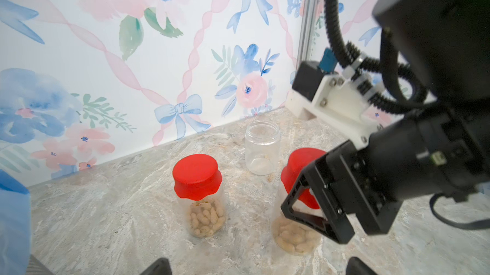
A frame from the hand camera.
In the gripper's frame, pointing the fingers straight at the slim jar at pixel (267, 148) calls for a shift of 0.018 m right and 0.074 m down.
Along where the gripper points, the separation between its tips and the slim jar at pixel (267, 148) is 0.311 m.
